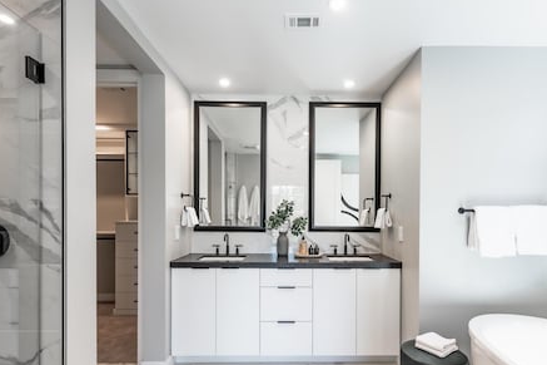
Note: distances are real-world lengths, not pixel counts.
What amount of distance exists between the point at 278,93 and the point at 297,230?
1.39 meters

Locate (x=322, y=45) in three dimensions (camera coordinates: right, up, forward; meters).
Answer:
(0.35, 0.96, 2.46)

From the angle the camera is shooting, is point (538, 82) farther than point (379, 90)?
No

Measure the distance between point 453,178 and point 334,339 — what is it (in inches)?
62.9

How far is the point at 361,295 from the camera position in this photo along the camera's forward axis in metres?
2.70

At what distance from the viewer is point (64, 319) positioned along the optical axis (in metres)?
1.50

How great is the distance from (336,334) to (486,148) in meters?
1.85

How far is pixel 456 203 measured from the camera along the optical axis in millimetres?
2317

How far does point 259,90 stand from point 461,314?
2608 mm

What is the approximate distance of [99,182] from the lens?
5076 millimetres

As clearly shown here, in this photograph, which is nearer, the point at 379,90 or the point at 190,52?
the point at 190,52

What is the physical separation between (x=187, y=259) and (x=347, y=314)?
1.51 m

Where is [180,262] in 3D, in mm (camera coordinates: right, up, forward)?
(-778, -690, 2807)

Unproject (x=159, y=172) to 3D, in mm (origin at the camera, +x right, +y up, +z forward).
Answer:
(-905, 66, 2736)

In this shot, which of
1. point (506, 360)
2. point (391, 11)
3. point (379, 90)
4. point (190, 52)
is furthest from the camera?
point (379, 90)

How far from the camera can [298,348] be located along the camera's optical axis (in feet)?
8.85

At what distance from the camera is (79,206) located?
5.37 ft

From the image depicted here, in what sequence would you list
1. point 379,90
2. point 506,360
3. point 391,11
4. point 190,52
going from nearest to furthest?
point 506,360, point 391,11, point 190,52, point 379,90

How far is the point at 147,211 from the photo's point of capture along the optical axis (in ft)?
8.89

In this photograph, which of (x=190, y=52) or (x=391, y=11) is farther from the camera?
(x=190, y=52)

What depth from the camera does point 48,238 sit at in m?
1.51

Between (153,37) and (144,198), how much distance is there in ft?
3.86

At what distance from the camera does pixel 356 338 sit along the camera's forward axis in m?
2.68
